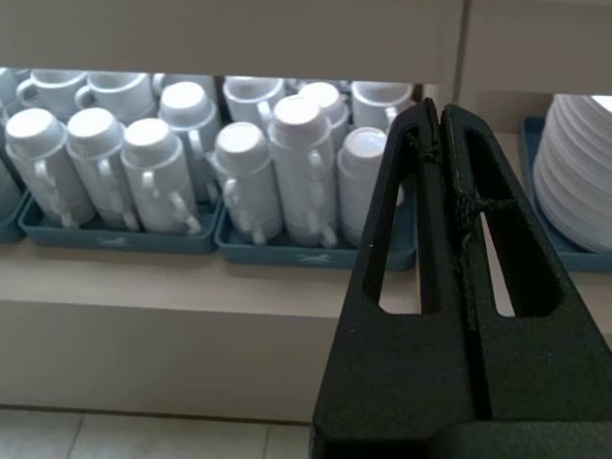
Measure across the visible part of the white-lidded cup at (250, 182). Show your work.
Actual size ≈ 6.8 cm
Edge pixels: (221, 190), (275, 177)
Size in pixels = sqrt((275 - 221)^2 + (190 - 177)^2) = 56 px
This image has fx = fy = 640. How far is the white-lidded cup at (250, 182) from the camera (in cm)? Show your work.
Depth = focal length * actual size / size in pixels = 640 * 6.8 / 56 = 77.7 cm
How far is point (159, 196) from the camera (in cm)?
79.6
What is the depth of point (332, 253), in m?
0.828
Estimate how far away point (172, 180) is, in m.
0.794
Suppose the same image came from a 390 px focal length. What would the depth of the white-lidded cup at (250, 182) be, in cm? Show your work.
Depth = focal length * actual size / size in pixels = 390 * 6.8 / 56 = 47.4 cm
